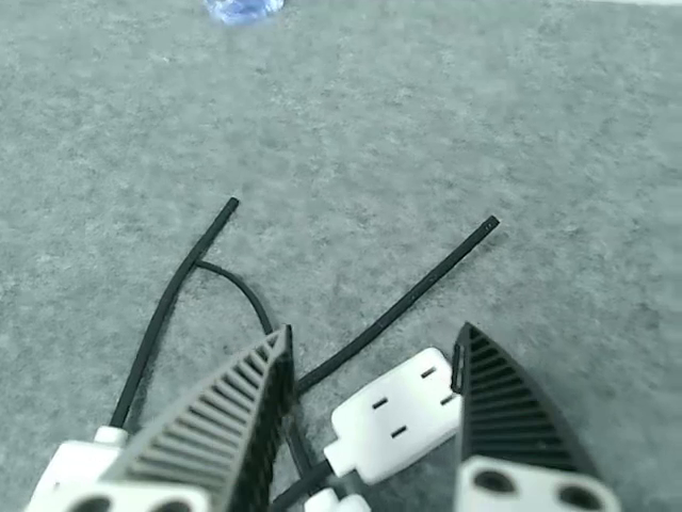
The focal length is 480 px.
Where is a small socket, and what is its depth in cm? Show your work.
Location: (401, 417)
Edge pixels: (369, 383), (417, 458)
Span in pixels = sqrt((417 - 369)^2 + (458 - 383)^2) = 89 px
Actual span: about 3.1 cm
Distance from the camera = focal length * actual span / span in pixels = 480 * 3.1 / 89 = 16.7 cm
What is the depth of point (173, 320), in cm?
22.6
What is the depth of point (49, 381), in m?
0.214
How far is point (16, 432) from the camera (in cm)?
20.3
